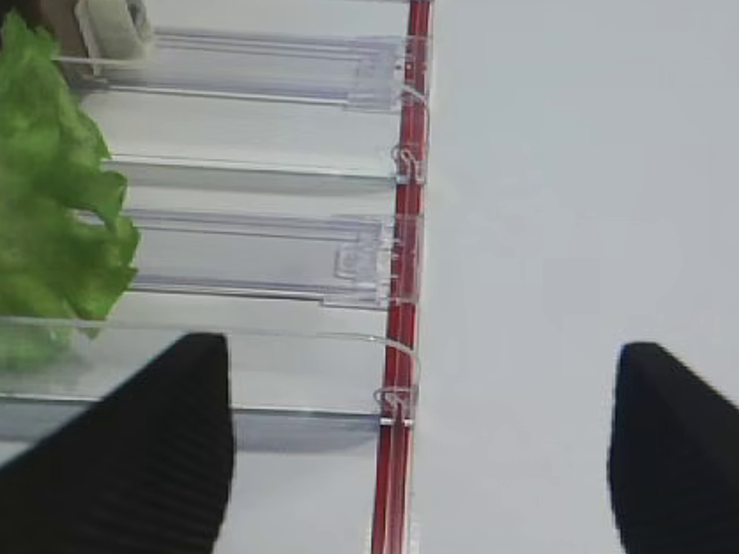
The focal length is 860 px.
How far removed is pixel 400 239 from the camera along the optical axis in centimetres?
34.6

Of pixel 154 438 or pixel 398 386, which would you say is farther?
pixel 398 386

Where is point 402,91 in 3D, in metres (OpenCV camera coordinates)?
(0.015, -0.085, 0.389)

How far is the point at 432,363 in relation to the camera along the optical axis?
1.044ft

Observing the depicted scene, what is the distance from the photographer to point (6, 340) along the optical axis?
0.984ft

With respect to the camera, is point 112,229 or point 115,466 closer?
point 115,466

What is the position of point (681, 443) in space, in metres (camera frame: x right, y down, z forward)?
(0.034, 0.018, 0.094)

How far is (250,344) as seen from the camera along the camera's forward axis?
323mm

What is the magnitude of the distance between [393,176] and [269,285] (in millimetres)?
72

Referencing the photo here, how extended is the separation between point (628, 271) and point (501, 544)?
0.392ft

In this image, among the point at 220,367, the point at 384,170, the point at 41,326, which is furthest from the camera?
the point at 384,170

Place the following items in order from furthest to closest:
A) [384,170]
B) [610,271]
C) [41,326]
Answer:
1. [384,170]
2. [610,271]
3. [41,326]

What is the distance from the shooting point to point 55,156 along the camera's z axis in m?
0.263

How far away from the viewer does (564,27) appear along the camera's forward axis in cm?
41.4

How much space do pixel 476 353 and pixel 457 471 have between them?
4.5 centimetres

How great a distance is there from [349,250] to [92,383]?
0.340 feet

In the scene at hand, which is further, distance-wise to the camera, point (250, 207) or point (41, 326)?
point (250, 207)

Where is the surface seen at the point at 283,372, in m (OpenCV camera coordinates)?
(-0.030, 0.034, 0.317)

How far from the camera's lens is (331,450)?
0.301m

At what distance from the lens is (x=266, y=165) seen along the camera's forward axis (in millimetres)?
366

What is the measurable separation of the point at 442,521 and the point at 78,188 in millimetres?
155

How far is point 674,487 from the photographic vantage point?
3.79 inches

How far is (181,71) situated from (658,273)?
0.228 m
